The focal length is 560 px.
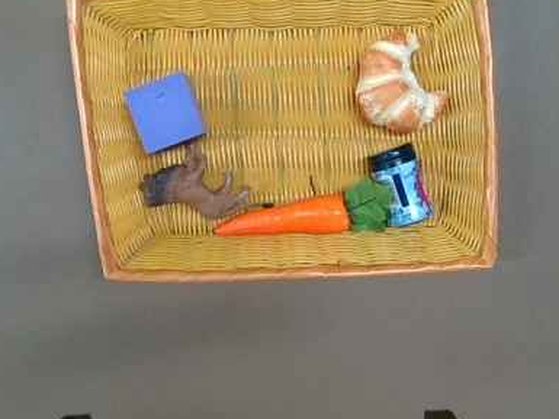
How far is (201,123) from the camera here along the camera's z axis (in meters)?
0.54

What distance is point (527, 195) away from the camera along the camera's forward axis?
600mm

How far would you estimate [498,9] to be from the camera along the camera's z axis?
1.899 ft

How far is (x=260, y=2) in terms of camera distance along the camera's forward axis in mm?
540

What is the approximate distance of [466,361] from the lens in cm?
62.4

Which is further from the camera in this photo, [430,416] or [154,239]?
[154,239]

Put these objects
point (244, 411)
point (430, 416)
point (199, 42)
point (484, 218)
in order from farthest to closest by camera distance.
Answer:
point (244, 411), point (199, 42), point (484, 218), point (430, 416)

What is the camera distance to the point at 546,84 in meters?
0.59

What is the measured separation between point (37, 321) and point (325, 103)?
0.40 metres

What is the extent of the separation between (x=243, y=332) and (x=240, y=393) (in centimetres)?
7.2

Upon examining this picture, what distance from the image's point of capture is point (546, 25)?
579mm

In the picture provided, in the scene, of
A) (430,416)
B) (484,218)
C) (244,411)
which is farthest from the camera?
(244,411)

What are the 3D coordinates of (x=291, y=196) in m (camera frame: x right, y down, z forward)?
(0.013, -0.014, 0.606)

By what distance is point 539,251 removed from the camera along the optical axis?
0.61 m

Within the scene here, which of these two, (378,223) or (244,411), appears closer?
(378,223)

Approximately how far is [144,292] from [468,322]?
362mm

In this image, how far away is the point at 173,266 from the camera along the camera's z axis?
569 millimetres

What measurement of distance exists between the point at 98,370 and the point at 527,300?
1.605 ft

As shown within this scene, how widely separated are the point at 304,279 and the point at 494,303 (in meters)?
0.21

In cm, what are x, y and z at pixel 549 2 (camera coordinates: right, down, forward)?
(28.2, -21.7, 57.6)

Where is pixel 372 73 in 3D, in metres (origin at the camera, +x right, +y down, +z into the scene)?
(0.091, -0.134, 0.551)

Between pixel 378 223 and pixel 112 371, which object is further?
pixel 112 371

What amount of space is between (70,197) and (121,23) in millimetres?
194
